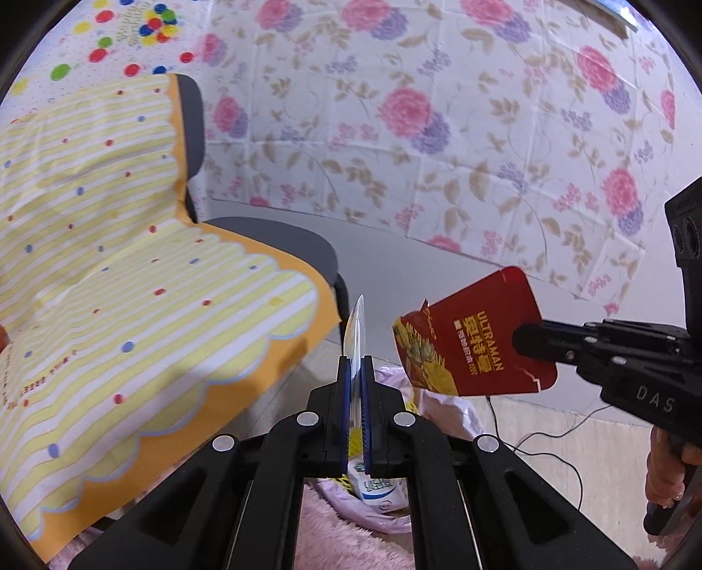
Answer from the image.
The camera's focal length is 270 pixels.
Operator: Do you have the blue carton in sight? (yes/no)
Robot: no
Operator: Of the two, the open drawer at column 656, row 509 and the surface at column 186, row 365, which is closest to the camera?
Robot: not in this picture
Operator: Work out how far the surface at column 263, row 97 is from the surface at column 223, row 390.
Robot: 25.8 in
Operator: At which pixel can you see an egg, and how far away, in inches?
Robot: no egg in this image
